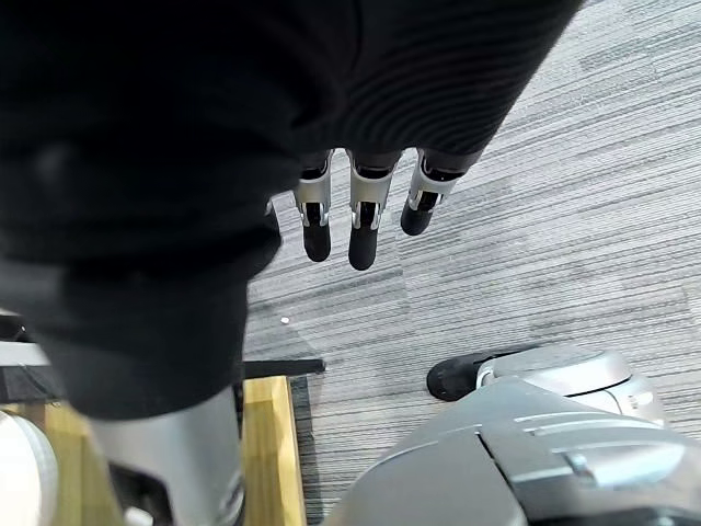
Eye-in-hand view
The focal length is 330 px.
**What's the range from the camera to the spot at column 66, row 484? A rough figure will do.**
0.21 metres

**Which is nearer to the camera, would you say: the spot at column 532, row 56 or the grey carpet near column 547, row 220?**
the spot at column 532, row 56

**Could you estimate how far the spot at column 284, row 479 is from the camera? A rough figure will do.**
0.49 metres

